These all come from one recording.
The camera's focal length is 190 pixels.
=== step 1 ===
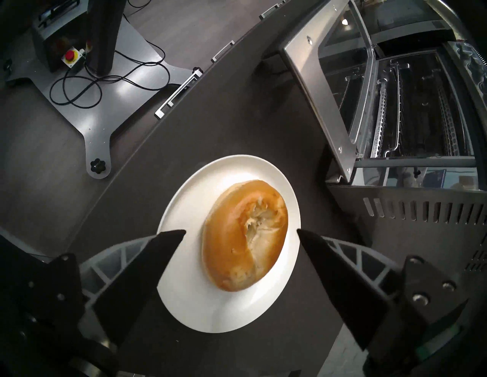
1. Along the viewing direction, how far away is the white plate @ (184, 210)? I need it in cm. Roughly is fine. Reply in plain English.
Maybe 16 centimetres.
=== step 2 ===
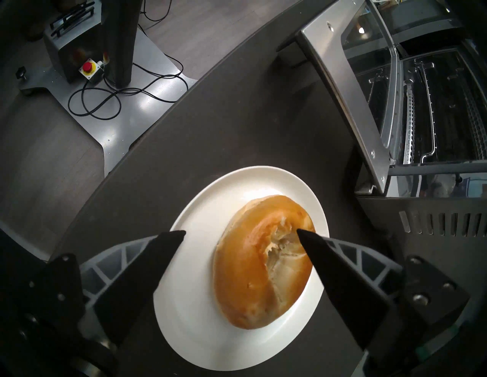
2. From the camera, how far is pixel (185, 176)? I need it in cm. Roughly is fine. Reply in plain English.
Depth: 14 centimetres.
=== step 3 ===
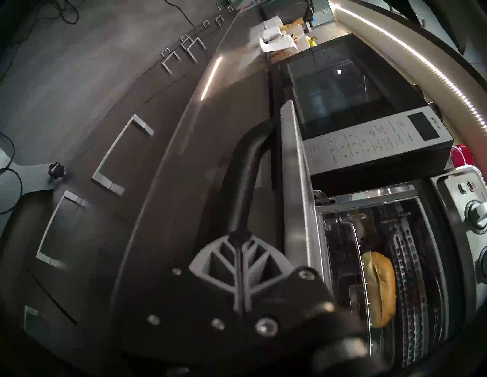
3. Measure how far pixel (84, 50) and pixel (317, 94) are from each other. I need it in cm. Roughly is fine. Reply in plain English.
It's about 126 centimetres.
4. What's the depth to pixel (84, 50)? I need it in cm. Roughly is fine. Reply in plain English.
Roughly 80 centimetres from the viewpoint.
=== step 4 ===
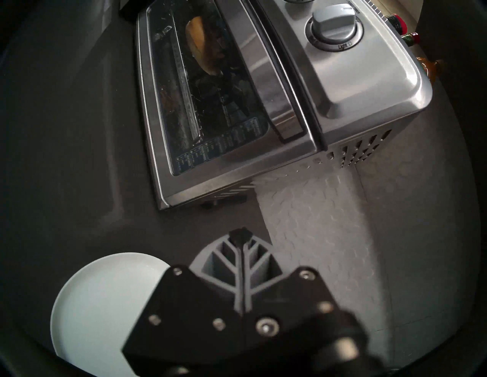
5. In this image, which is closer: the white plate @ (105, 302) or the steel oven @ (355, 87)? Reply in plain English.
The steel oven is closer.
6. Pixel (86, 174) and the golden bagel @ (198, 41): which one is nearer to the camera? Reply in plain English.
Pixel (86, 174) is nearer the lens.
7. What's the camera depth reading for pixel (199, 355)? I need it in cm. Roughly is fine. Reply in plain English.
It's roughly 4 centimetres from the lens.
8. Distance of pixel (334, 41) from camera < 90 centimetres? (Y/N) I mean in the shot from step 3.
Y.
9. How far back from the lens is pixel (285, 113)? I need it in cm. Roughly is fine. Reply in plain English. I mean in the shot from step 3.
The depth is 16 centimetres.
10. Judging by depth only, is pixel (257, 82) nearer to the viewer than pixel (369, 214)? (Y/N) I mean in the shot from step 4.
Y.
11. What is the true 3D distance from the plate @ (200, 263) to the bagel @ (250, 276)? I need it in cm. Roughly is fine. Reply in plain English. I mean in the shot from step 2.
4 centimetres
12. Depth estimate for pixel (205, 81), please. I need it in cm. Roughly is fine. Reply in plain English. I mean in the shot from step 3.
I'd estimate 21 centimetres.
